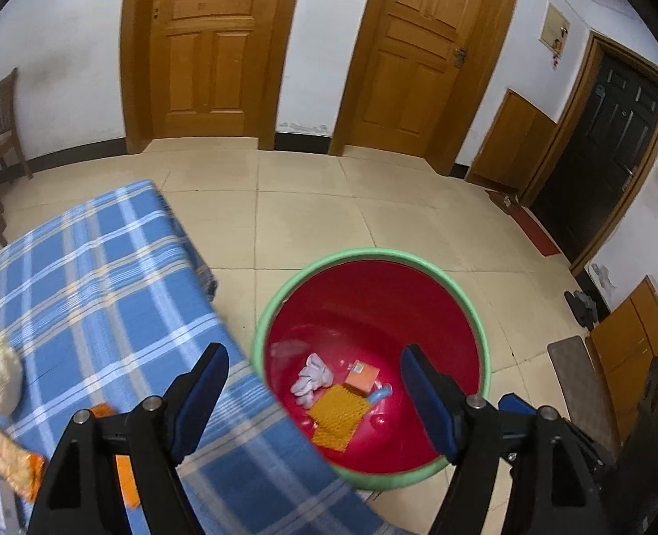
Which is closer to the camera if you compare the crumpled white tissue @ column 314, row 379 and the spot at column 210, row 328? -> the spot at column 210, row 328
Could you work out the distance between the tiled floor @ column 321, row 211 and the orange box @ column 361, row 377? -> 95.5 cm
From the viewpoint of this shot, is the blue plaid cloth @ column 98, row 292 under 10 cm away? (Y/N) -> N
For this image, determine the depth of the tiled floor @ column 321, row 211. -> 125.9 cm
I want to know how far the orange box @ column 361, row 377 is from the camera. -> 41.2 cm
